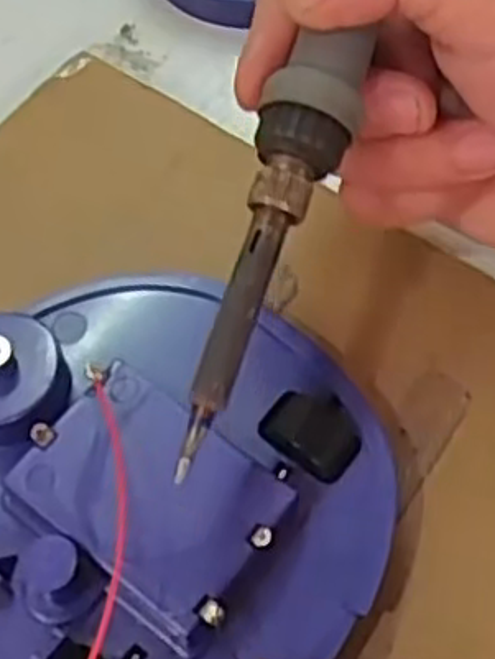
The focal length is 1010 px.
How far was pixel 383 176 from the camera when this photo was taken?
0.240 metres

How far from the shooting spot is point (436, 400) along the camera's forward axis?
0.263 metres

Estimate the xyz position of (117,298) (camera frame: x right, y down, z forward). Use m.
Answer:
(-0.032, -0.009, 0.261)

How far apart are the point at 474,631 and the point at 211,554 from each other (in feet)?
0.212

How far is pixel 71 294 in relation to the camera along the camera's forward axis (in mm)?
262

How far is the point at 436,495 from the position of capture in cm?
25.1

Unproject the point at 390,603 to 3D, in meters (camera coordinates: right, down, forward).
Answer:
(0.033, 0.062, 0.241)

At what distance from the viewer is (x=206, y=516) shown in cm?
22.5

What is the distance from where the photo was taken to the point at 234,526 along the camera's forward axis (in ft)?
0.734

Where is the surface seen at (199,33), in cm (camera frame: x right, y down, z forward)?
(-1.6, -9.9, 33.4)

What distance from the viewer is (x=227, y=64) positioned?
326mm

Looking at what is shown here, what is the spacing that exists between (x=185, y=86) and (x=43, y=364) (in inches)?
4.71

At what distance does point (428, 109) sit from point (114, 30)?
0.474 feet

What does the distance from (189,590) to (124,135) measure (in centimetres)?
14.2

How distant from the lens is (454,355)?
26.7cm

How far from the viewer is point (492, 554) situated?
246 millimetres
